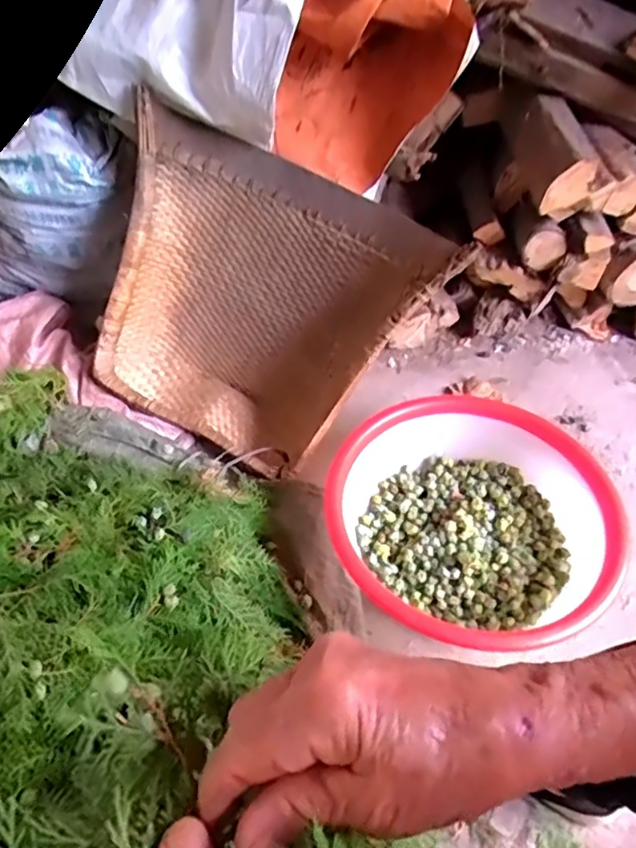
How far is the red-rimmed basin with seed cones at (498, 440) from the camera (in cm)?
78.1
